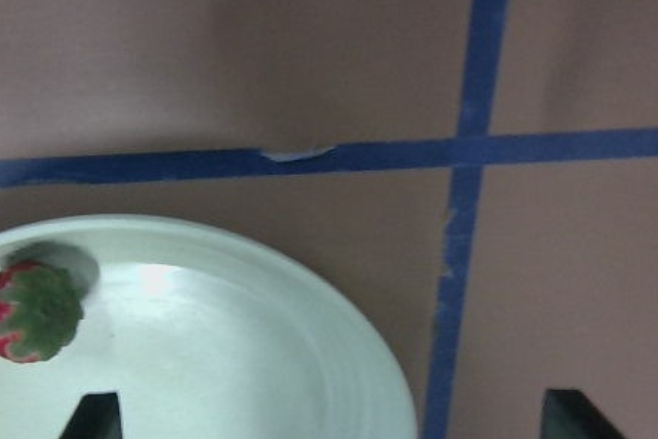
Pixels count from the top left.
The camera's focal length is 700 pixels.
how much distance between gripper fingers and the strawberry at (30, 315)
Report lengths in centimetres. 10.0 centimetres
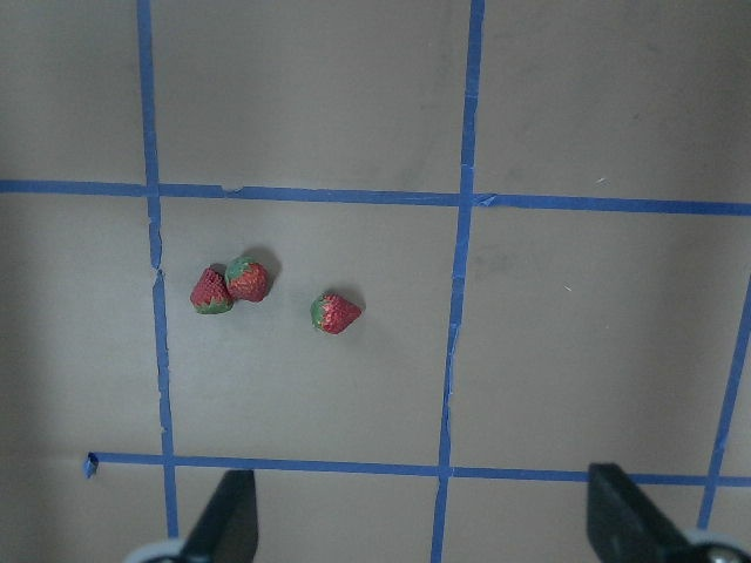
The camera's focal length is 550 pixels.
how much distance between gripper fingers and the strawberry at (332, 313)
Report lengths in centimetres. 26.2 centimetres
